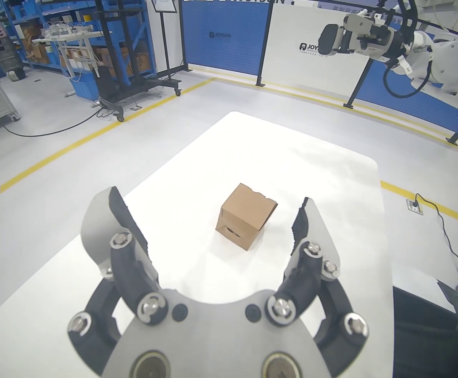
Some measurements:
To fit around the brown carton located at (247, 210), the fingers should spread 78 millimetres.
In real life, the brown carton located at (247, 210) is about 110 millimetres long.
